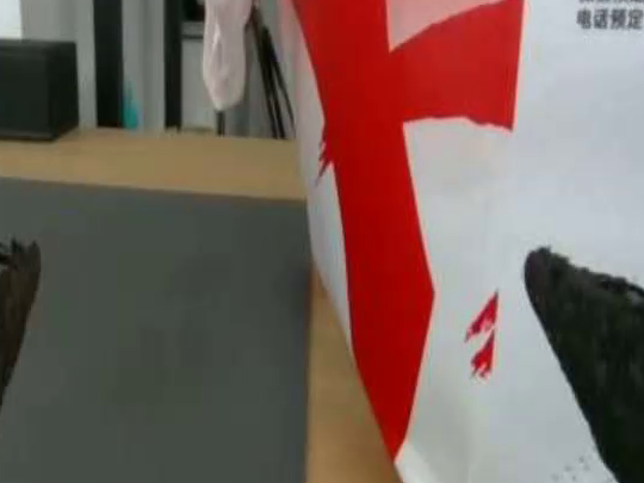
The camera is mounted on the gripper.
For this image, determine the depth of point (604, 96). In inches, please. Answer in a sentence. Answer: The estimated depth of point (604, 96) from the camera is 8.1 inches.
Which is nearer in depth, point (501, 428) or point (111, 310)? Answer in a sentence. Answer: In this photo, of point (501, 428) and point (111, 310), the one closer to the camera is point (501, 428).
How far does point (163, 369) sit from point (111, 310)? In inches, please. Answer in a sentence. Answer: A straight line from point (111, 310) to point (163, 369) would be 2.9 inches long.
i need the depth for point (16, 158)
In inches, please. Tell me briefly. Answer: The depth at point (16, 158) is 26.7 inches.
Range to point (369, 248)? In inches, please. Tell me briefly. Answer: Point (369, 248) lies at roughly 9.5 inches from the camera.
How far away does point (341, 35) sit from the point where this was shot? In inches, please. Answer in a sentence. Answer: From the viewpoint of this photo, point (341, 35) is 9.0 inches away.
